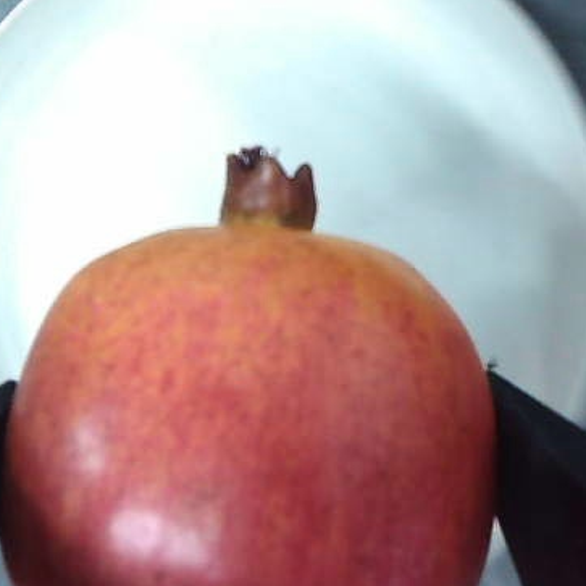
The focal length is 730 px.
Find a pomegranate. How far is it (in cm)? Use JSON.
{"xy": [254, 423], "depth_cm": 8.6}
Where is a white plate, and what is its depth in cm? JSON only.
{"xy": [315, 31], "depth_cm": 22.2}
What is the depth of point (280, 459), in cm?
8.5
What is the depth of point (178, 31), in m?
0.234
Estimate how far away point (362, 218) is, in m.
0.215
